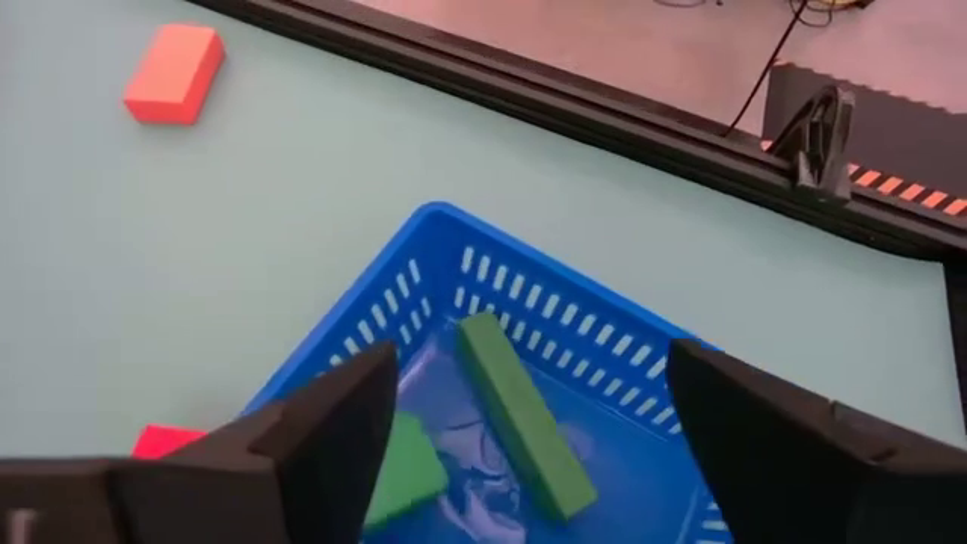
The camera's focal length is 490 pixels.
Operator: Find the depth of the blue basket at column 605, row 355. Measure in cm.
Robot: about 17.5 cm
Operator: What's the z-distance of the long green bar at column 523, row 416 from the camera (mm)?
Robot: about 166 mm
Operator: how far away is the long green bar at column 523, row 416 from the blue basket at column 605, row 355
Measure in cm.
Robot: about 3.6 cm
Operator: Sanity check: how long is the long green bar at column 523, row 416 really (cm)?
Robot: about 7.4 cm
